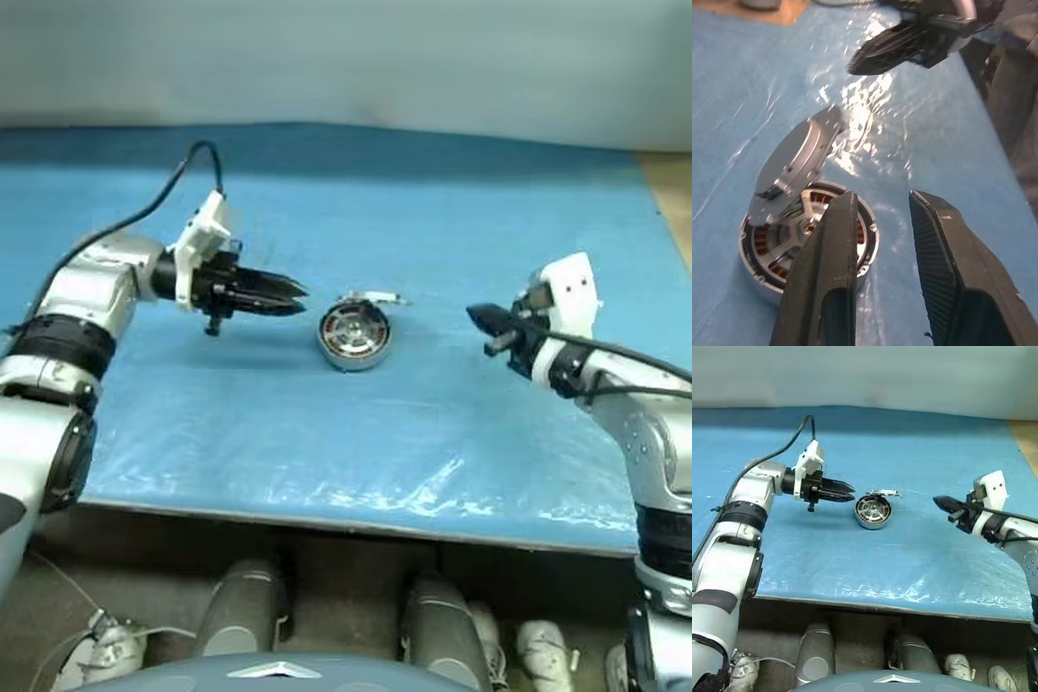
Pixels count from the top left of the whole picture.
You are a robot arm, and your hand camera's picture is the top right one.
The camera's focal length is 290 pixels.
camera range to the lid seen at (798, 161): 15.7 cm
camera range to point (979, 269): 6.3 cm
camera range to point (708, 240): 20.1 cm
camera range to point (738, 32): 45.8 cm
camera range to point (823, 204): 20.8 cm
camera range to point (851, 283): 6.1 cm
